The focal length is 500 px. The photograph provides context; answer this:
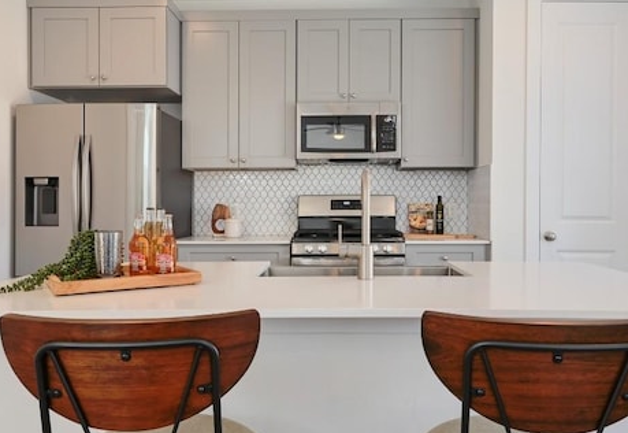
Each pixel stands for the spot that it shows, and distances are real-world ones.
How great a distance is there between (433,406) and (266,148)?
2436 millimetres

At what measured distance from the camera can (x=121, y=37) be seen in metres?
3.37

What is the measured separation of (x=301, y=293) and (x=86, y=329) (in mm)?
678

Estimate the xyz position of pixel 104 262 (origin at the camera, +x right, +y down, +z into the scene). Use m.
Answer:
(-0.64, 0.14, 1.57)

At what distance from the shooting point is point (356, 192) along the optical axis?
152 inches

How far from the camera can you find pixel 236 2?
3805 mm

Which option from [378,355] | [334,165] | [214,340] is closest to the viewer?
[214,340]

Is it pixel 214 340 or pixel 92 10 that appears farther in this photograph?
pixel 92 10

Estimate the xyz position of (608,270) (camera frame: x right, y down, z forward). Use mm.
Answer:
(1146, 209, 1954)

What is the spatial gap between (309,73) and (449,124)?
1.05 meters

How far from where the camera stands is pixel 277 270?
2.17 m

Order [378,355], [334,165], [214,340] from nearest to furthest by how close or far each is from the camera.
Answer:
[214,340], [378,355], [334,165]

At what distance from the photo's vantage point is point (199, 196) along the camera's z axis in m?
3.94

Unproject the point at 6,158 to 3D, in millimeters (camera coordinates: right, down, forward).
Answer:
(-1918, -366, 3152)

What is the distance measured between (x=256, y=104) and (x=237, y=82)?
207 mm

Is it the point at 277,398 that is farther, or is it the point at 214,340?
the point at 277,398

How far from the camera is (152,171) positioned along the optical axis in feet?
10.5

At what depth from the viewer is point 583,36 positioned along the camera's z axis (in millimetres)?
3125

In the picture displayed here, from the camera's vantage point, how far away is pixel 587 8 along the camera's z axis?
311 cm

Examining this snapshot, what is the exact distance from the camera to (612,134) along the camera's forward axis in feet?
10.3

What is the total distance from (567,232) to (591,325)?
2620 millimetres

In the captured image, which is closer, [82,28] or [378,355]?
[378,355]

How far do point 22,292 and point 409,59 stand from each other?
282cm
